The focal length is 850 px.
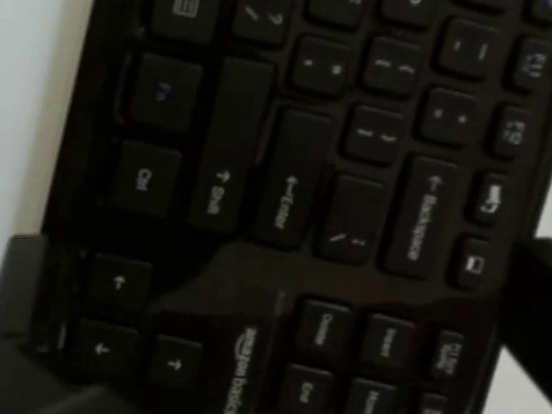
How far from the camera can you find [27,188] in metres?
0.233

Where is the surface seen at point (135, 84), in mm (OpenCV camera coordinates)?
(-37, -33, 223)

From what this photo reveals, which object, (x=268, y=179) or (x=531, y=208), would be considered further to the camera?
(x=531, y=208)

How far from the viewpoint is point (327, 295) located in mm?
246

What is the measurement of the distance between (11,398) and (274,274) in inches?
5.72

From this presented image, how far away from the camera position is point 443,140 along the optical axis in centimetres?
24.5

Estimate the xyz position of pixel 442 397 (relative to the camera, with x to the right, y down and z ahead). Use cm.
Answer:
(4.6, 5.4, 25.7)

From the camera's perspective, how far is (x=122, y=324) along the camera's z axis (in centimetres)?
23.3

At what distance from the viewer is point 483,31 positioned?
0.243 meters

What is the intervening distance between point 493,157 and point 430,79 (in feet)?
0.092

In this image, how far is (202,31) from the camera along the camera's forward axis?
0.225 metres

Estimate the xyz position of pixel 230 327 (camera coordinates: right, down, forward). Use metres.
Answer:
(-0.013, 0.034, 0.241)

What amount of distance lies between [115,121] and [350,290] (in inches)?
3.20

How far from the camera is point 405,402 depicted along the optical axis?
25.7 centimetres

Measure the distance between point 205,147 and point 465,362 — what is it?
9.7cm

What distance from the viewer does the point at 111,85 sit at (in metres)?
0.225

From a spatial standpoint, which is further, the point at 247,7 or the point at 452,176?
the point at 452,176

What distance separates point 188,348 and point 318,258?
0.044 m

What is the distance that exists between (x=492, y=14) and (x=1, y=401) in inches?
7.38

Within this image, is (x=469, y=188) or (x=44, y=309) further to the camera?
(x=469, y=188)

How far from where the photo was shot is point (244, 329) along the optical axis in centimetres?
24.2
